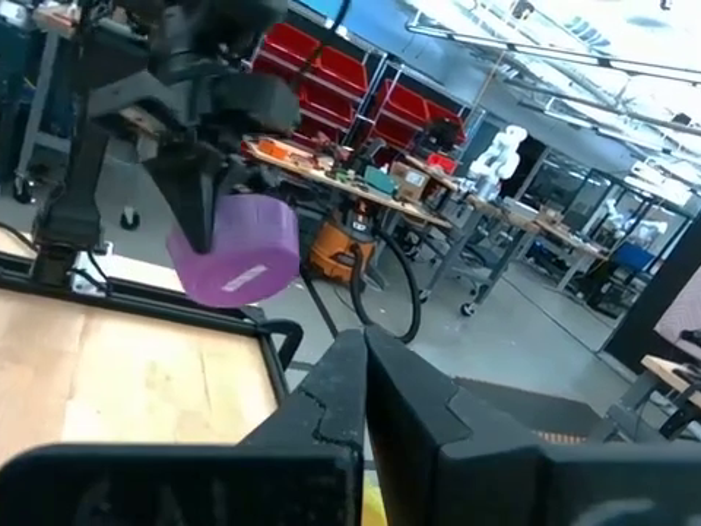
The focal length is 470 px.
Ranking point (x=104, y=249) and point (x=51, y=405) by distance from the camera, which comes out farther? That's point (x=104, y=249).
Estimate the camera's range to point (x=598, y=234). Point (x=598, y=234) sits about 5.72 metres away.
What's the camera's distance to point (x=430, y=32)? Depth: 5.17 metres.
is point (x=446, y=132) behind point (x=25, y=44) depth-wise Yes.
How far from the camera would you say point (x=482, y=35) is? It's 5.05 metres away.
Please give distance of point (x=430, y=32) from point (x=446, y=132). The distance is about 1.30 metres.
Please compute the straight-line distance between point (x=25, y=44) and point (x=104, y=249). Just about 2.11 metres.
